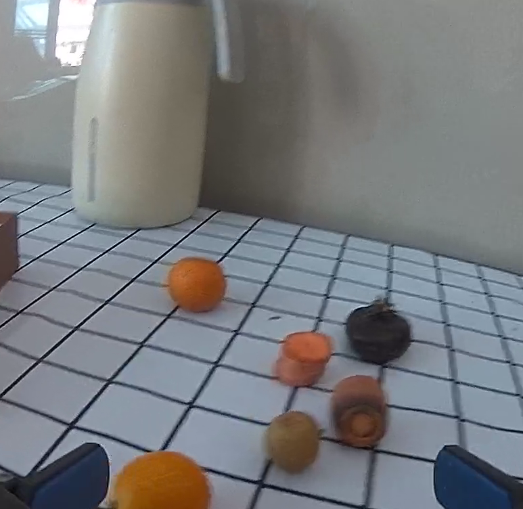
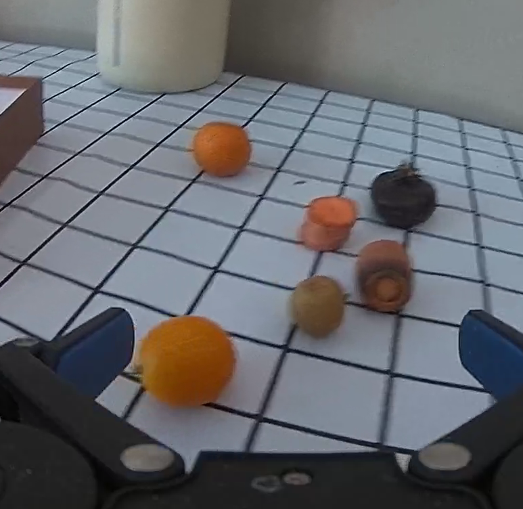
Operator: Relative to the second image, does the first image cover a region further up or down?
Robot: Up.
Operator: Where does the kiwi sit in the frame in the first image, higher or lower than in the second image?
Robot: Lower.
